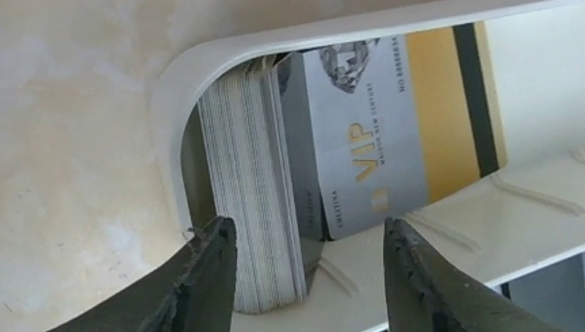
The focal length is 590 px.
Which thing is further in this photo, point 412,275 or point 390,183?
point 390,183

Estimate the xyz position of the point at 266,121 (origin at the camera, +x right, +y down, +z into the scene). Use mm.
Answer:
(-9, -15, 198)

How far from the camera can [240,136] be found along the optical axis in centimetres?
19.5

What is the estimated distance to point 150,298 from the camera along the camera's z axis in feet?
0.309

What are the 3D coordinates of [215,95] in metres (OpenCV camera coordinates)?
(-0.024, -0.023, 0.189)

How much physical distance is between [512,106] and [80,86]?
206 mm

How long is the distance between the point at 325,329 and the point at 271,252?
0.032 metres

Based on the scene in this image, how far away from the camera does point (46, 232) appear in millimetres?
231

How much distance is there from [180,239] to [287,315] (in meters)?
0.065

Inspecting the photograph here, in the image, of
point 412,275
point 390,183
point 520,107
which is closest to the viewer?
point 412,275

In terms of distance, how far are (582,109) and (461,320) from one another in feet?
0.893

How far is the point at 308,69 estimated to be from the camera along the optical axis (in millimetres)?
245

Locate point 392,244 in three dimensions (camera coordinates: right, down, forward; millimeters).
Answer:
(22, 17, 129)

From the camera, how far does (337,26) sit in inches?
7.84

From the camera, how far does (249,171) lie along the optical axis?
0.198m

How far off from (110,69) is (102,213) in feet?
0.189

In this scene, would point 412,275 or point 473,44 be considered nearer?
point 412,275

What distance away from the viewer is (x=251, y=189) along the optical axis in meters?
0.199

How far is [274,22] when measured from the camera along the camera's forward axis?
245mm

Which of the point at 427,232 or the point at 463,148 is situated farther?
the point at 463,148

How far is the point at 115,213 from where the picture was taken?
0.239 meters

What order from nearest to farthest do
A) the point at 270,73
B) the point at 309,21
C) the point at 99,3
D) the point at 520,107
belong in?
the point at 270,73 → the point at 99,3 → the point at 309,21 → the point at 520,107

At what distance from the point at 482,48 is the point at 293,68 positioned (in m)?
0.100
